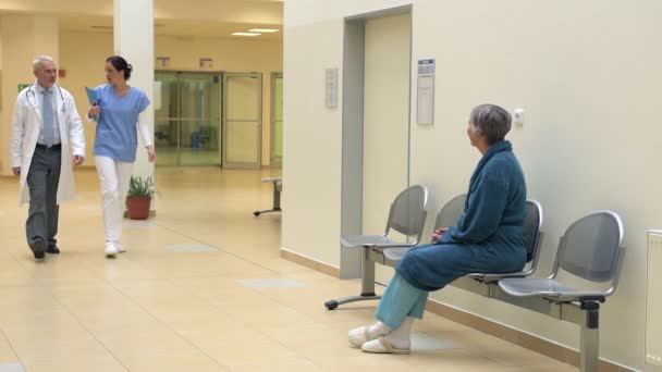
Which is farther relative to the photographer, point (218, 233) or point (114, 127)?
point (218, 233)

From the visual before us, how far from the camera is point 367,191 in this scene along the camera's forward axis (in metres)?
8.13

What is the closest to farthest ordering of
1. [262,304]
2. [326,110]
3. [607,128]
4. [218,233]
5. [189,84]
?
[607,128] → [262,304] → [326,110] → [218,233] → [189,84]

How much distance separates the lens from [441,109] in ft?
21.9

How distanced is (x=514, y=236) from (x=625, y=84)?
3.23ft

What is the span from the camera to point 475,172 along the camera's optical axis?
543 centimetres

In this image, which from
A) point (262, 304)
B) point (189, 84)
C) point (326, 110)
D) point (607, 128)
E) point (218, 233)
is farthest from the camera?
point (189, 84)

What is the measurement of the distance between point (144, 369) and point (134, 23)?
823cm

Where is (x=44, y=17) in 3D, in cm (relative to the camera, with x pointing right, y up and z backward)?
(-553, 324, -1911)

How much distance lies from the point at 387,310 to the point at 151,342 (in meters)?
1.37

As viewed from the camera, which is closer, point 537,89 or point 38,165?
point 537,89

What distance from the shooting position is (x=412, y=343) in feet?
19.1

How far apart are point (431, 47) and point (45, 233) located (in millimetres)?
3999

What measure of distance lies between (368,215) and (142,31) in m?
5.70

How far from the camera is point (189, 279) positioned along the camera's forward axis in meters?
7.97

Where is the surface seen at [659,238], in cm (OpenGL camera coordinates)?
(143, -23, -432)

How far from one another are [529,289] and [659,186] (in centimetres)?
80

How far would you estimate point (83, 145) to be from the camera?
29.2ft

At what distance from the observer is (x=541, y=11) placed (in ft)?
18.4

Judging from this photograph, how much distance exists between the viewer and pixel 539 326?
564 centimetres

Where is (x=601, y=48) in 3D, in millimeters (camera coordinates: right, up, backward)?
(1398, 711, -5125)

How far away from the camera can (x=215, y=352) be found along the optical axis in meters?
5.46

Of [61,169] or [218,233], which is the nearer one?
[61,169]
